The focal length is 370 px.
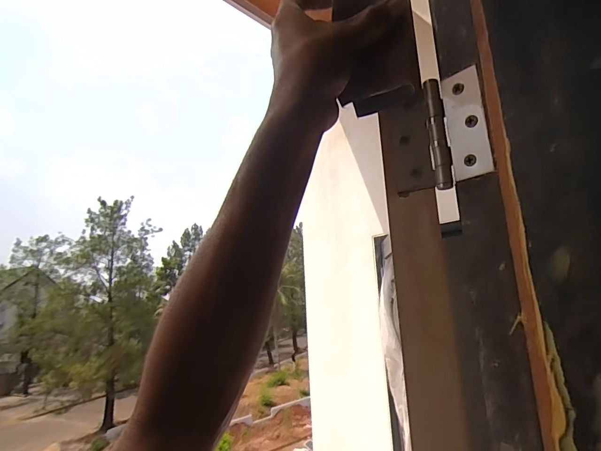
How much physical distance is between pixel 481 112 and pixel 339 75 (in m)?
0.101

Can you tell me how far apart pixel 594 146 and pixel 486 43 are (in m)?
0.095

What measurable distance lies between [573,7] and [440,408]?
243mm

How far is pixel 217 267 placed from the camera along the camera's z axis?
248mm

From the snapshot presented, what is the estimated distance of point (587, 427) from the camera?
181mm

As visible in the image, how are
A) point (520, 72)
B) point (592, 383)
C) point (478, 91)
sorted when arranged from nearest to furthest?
point (592, 383) → point (520, 72) → point (478, 91)

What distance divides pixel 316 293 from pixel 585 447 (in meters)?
2.510

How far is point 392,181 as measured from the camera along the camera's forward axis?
27.1 cm

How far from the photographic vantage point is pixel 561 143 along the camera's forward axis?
197 mm

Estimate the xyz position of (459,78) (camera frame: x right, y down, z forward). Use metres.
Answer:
(0.109, -0.100, 0.256)

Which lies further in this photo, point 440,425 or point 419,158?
point 419,158

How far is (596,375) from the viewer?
180mm

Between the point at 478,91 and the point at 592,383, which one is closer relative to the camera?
the point at 592,383

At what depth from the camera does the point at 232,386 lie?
0.260 meters

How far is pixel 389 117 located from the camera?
280 mm

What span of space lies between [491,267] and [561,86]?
107mm

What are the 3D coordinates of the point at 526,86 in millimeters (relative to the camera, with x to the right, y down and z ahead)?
(129, -80, 214)

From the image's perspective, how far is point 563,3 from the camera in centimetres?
20.3

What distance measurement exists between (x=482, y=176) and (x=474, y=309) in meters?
0.085

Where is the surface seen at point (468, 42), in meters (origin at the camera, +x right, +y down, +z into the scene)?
(0.114, -0.124, 0.254)

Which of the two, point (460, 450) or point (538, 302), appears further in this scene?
point (460, 450)

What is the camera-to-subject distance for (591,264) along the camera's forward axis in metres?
0.185

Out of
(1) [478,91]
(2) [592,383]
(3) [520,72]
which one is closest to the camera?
(2) [592,383]
